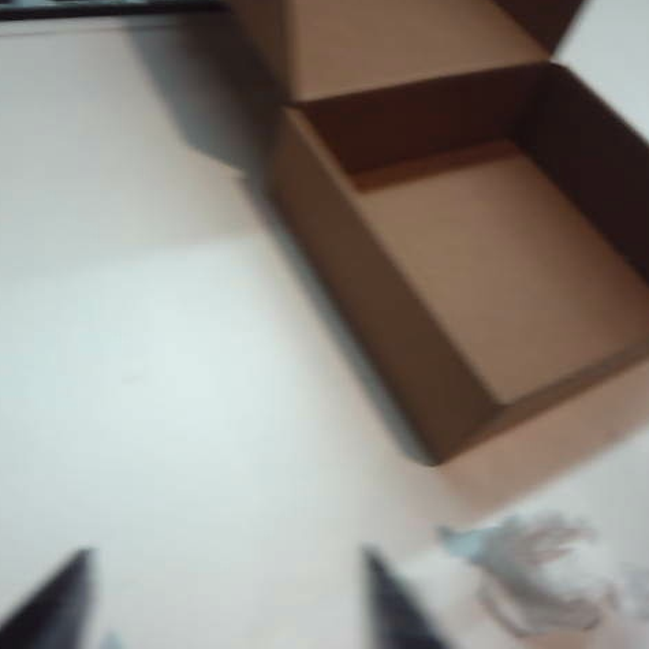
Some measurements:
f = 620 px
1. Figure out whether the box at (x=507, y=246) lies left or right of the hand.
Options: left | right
right
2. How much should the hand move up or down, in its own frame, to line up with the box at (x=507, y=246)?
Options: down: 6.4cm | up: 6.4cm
down: 6.4cm
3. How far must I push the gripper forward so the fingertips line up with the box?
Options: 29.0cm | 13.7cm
29.0cm
